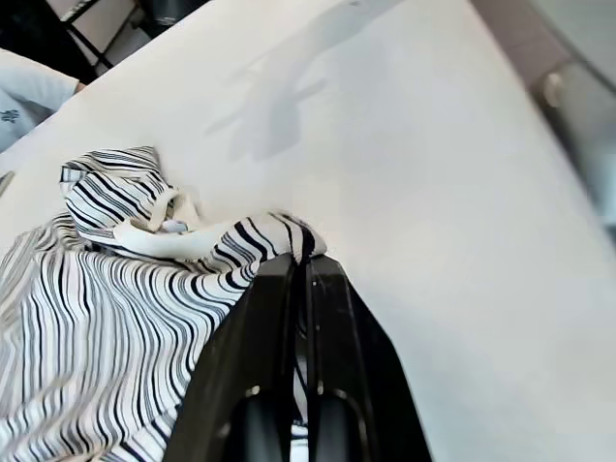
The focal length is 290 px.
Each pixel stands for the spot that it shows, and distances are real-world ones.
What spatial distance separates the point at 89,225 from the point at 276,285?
241mm

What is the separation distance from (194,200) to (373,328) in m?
0.24

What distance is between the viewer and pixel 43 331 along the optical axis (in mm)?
219

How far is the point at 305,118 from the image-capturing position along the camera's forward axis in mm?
267

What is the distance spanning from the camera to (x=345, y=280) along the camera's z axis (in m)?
0.07

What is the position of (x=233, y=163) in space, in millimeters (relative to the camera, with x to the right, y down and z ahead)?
(-68, -62, 273)

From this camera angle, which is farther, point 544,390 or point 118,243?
point 118,243

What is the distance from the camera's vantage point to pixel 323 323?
0.203ft

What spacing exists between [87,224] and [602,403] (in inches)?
12.99

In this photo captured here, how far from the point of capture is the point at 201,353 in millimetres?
61

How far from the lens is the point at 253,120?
0.30 metres

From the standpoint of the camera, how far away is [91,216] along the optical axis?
24.4cm

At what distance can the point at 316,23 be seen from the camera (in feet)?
1.13

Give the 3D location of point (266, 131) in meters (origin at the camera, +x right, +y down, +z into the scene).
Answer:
(-0.038, -0.092, 0.279)

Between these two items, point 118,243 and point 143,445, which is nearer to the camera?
point 143,445

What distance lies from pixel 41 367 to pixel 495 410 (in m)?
0.29

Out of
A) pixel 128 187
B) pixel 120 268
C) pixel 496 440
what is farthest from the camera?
pixel 128 187

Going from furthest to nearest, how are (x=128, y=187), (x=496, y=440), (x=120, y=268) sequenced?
(x=128, y=187) > (x=120, y=268) > (x=496, y=440)

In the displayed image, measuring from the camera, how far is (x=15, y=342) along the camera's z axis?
229 mm

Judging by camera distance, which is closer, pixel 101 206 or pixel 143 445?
pixel 143 445

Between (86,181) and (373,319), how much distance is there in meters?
0.28

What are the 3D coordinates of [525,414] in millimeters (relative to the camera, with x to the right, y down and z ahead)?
(85, 72, 110)

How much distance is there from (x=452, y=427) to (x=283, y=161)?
20.9 centimetres
